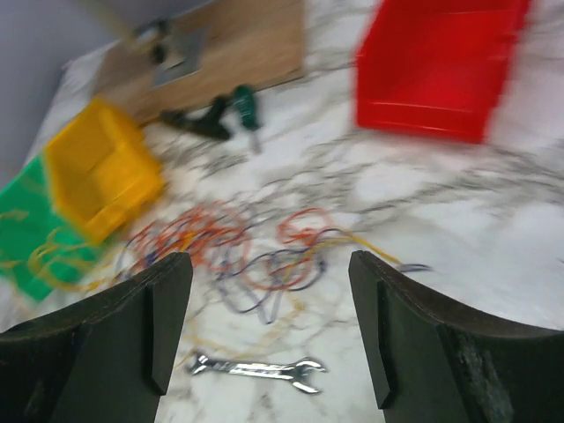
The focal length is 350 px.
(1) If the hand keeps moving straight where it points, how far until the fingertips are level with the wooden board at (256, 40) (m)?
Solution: I'd say 0.419 meters.
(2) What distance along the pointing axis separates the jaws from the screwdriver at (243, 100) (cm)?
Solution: 29.9 centimeters from the fingertips.
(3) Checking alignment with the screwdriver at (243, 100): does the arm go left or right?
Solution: From what I can see, left.
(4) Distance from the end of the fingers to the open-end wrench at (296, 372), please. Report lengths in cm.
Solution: The open-end wrench at (296, 372) is 19.8 centimeters away.
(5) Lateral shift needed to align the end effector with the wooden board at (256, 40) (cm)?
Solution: Should be 3.1 centimeters to the left.
